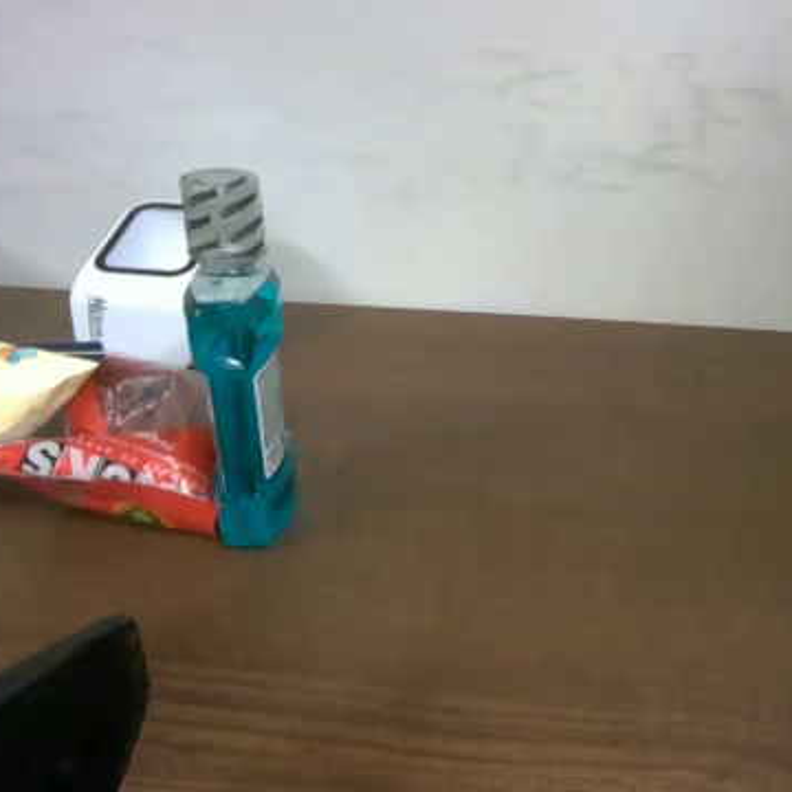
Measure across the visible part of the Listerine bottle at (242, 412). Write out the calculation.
Actual span ≈ 17.7 cm
Opposite edges: (220, 170), (254, 545)
Apparent span = √((254 - 220)² + (545 - 170)²) = 377 px
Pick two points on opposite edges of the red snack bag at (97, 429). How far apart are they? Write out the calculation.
Actual span ≈ 7.8 cm
Opposite edges: (84, 507), (110, 360)
Apparent span = √((110 - 84)² + (507 - 360)²) = 149 px
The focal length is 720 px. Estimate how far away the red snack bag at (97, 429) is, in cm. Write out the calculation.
Depth = focal length × actual span / apparent span = 720 × 7.8 / 149 = 37.7 cm
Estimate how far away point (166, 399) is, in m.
0.378
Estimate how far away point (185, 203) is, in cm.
29.5
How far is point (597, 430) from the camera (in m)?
0.474
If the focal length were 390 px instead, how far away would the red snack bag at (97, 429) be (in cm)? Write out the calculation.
Depth = focal length × actual span / apparent span = 390 × 7.8 / 149 = 20.4 cm
